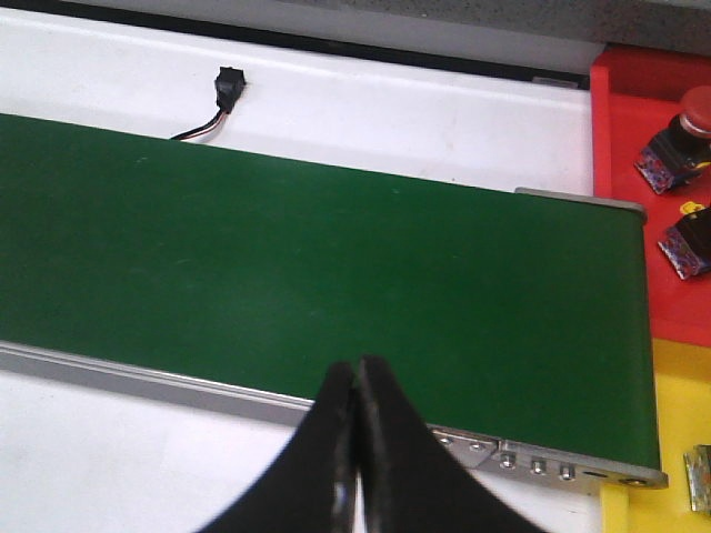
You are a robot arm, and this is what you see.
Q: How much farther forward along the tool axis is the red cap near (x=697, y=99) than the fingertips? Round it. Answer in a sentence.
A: Moving straight along its axis, the tool tip reaches the level of the red cap near (x=697, y=99) after 28 cm.
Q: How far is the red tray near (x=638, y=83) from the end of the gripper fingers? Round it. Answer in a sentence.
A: The gap from the gripper tips to the red tray near (x=638, y=83) is around 44 cm.
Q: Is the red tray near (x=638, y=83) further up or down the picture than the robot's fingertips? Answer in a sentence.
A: In the picture, the red tray near (x=638, y=83) appears further up.
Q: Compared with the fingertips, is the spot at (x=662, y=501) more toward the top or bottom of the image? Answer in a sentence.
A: The spot at (x=662, y=501) is closer to the bottom edge than the fingertips.
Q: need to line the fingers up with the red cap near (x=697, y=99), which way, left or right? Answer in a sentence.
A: Relative to the gripper, the red cap near (x=697, y=99) is on the right.
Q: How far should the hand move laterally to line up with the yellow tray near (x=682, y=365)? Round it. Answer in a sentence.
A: To line the gripper up with the yellow tray near (x=682, y=365), it needs to move 20 cm right.
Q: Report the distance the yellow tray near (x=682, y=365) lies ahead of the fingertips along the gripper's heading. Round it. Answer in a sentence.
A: Along the gripper's pointing direction, the yellow tray near (x=682, y=365) lies ahead of the fingertips by 20 cm.
